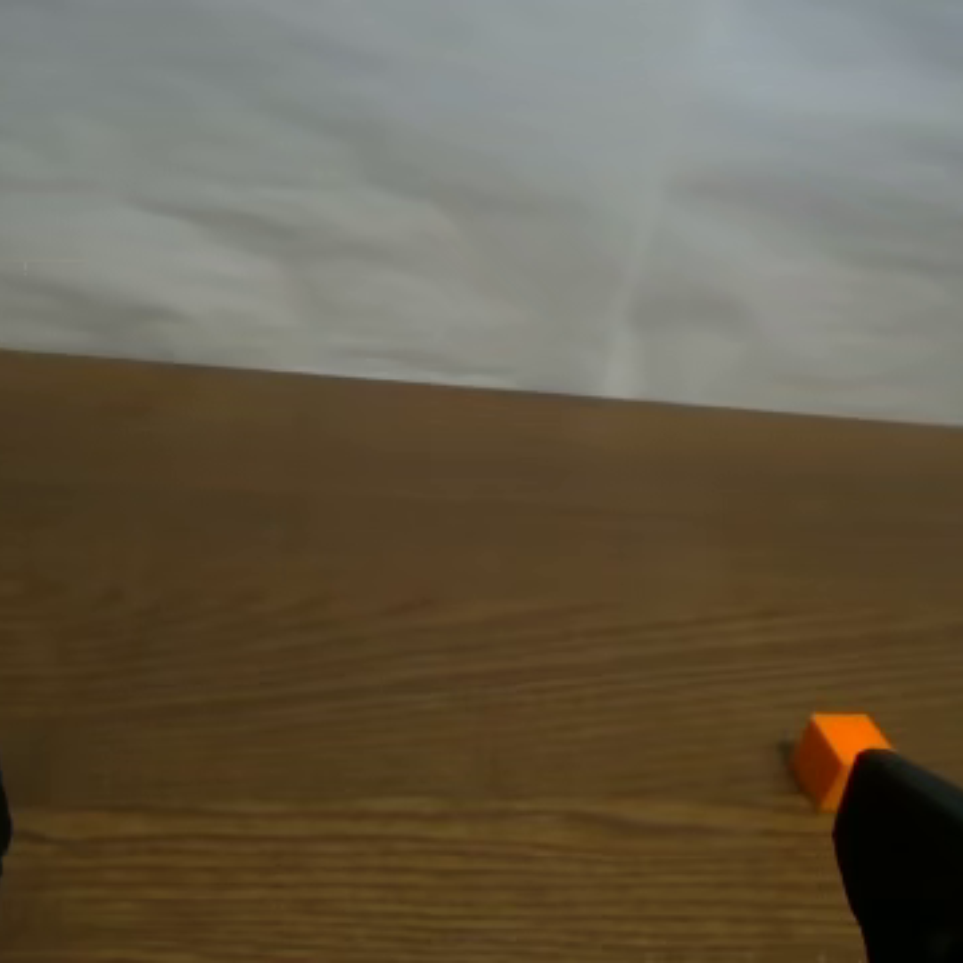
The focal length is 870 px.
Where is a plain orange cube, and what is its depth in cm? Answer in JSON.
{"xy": [833, 744], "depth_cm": 33.4}
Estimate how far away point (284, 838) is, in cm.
29.3
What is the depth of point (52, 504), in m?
0.444
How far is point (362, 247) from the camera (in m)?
0.594
